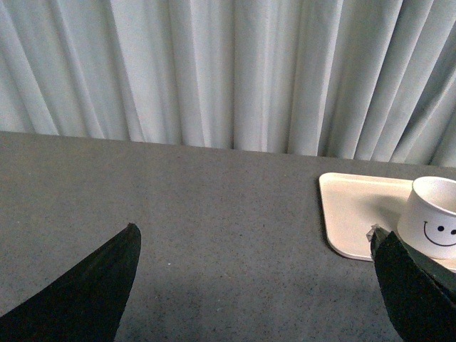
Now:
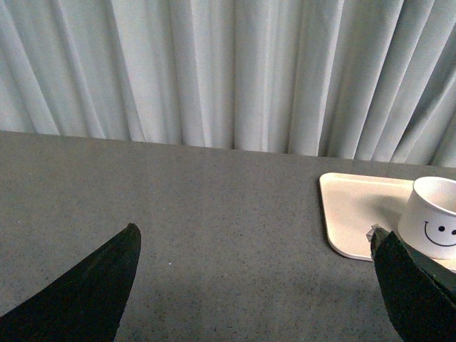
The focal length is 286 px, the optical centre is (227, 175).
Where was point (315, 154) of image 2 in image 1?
[315, 154]
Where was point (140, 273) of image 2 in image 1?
[139, 273]
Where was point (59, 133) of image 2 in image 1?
[58, 133]
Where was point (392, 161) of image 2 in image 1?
[391, 161]
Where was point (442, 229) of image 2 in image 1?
[442, 228]
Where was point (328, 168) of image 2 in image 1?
[328, 168]
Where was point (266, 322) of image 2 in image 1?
[266, 322]
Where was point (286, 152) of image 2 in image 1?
[285, 152]
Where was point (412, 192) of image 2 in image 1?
[412, 191]
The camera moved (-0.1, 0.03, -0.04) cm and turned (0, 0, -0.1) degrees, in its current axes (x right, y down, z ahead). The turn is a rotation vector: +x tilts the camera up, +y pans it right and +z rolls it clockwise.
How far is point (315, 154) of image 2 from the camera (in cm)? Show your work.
In image 1: (315, 154)
Lens distortion: small
Without the rotation = (315, 154) rotated by (0, 0, 0.1) degrees = (315, 154)
Parallax in x = 315 - 315 = 0 px, too small to triangulate
Estimated depth ~ 68.2 cm
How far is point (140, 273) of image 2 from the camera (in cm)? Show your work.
In image 1: (139, 273)
Lens distortion: small
Without the rotation = (139, 273) rotated by (0, 0, 0.1) degrees = (139, 273)
Parallax in x = 139 - 140 = -1 px, too small to triangulate
Estimated depth ~ 37.5 cm
